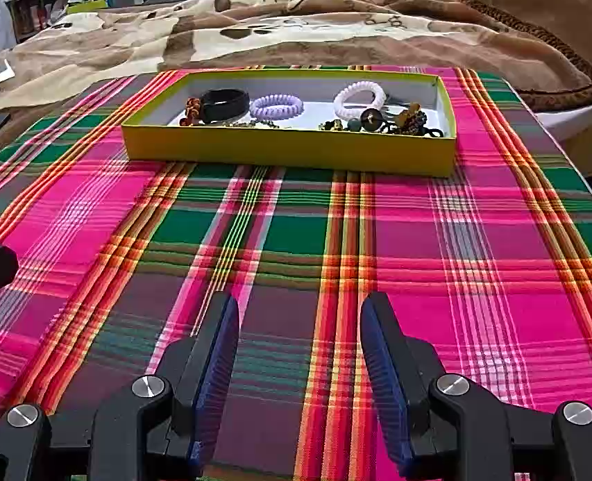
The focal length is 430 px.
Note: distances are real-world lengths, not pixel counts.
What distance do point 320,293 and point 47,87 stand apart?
32.35 inches

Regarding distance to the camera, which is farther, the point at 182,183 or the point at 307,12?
the point at 307,12

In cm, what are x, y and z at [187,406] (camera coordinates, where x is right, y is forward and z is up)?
(-2.1, 7.6, -3.2)

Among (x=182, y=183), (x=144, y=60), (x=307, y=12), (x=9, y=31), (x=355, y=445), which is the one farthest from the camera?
(x=9, y=31)

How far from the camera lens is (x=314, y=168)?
330 millimetres

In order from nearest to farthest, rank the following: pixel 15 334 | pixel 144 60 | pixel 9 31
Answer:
1. pixel 15 334
2. pixel 144 60
3. pixel 9 31

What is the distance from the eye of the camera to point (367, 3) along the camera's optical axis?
1109mm

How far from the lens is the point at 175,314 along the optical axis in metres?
0.222

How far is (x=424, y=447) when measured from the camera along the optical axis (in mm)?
70

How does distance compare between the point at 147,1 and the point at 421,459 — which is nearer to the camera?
the point at 421,459

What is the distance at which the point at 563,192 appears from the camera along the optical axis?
284 millimetres

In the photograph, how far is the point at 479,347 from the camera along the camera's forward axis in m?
0.192

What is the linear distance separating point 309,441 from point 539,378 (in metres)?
0.111

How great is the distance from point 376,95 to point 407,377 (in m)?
0.353

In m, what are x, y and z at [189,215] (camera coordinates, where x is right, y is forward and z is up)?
(-0.074, 0.293, 0.017)

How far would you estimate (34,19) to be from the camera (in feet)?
6.656

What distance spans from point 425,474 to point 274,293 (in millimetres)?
166

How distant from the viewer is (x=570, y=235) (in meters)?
0.247

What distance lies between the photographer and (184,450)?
6.9 centimetres

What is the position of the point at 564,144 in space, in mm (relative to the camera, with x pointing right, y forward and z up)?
(530, 706, 177)

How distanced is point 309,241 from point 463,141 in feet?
0.621

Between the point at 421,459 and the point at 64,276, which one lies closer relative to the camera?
the point at 421,459

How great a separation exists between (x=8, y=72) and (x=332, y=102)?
2.824 ft
